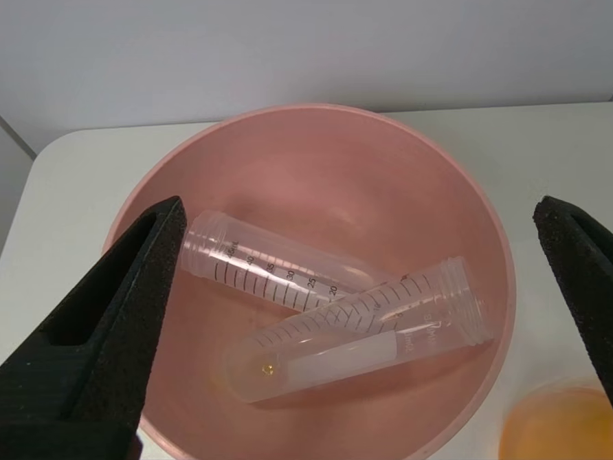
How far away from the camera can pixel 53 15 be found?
0.22 m

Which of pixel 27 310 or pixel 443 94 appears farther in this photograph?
pixel 443 94

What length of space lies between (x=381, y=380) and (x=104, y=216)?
0.18 meters

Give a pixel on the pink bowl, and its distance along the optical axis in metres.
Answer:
[330,138], 0.207 metres

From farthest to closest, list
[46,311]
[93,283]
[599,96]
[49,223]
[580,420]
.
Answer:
1. [599,96]
2. [49,223]
3. [46,311]
4. [580,420]
5. [93,283]

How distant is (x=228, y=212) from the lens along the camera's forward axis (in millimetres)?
219

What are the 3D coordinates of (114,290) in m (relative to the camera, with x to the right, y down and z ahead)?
(-0.038, 0.012, 0.090)

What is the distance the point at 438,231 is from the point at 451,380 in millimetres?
64

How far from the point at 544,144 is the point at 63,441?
0.29 metres

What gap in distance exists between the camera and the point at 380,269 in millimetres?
217

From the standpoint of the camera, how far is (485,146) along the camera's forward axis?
274mm

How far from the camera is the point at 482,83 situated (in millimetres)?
274

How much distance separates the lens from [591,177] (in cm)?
25.8

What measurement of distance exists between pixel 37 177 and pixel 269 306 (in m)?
0.18

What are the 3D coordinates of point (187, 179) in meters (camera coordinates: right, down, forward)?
(-0.052, -0.022, 0.196)

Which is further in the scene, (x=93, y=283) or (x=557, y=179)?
(x=557, y=179)

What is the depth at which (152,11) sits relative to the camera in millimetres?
223

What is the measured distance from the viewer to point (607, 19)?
0.24 meters
